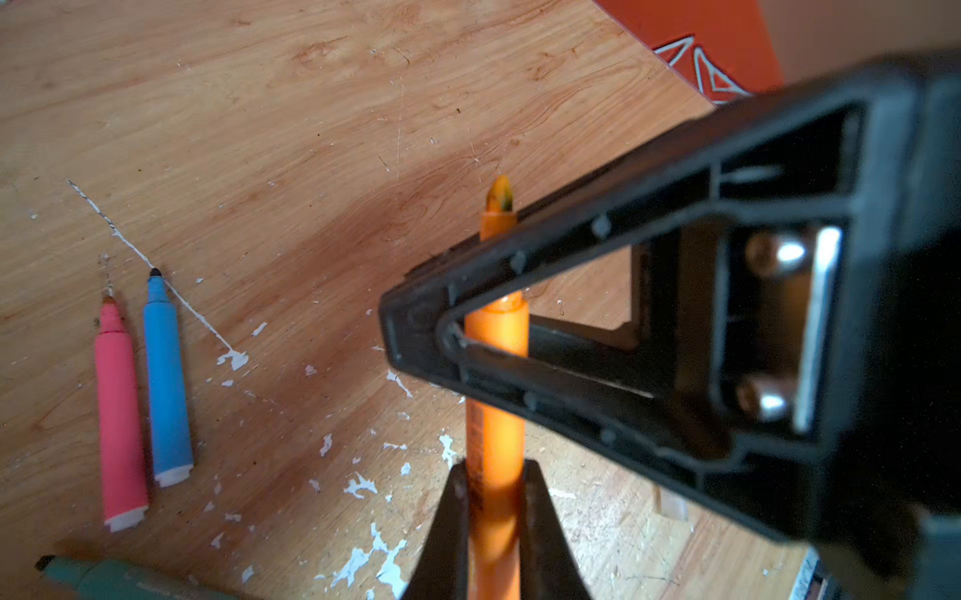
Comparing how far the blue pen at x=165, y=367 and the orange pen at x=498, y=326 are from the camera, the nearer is the orange pen.
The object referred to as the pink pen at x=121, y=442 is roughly 4.8 in long.
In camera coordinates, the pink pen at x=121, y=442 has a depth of 7.0 in.
